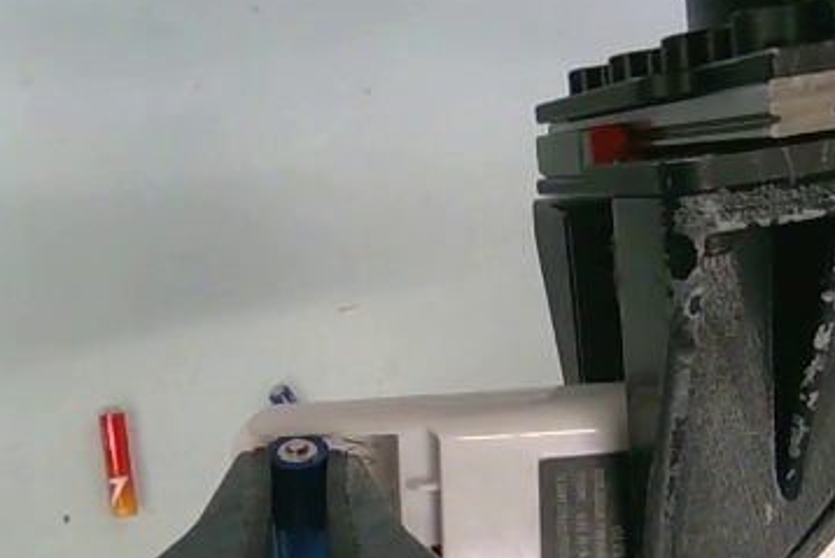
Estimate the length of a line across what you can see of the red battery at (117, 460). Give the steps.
Physical size ~ 4.5 cm
Endpoints: (111, 409), (125, 517)
Size in the image = sqrt((125 - 111)**2 + (517 - 409)**2) = 109 px
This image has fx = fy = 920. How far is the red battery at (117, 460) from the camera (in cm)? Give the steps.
Distance from the camera = focal length * physical size / size in the image = 920 * 4.5 / 109 = 38.0 cm
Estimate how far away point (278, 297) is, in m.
0.430
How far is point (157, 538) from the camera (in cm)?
38.7
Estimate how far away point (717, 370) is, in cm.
13.8
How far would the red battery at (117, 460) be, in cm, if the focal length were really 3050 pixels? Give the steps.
Distance from the camera = focal length * physical size / size in the image = 3050 * 4.5 / 109 = 125.9 cm
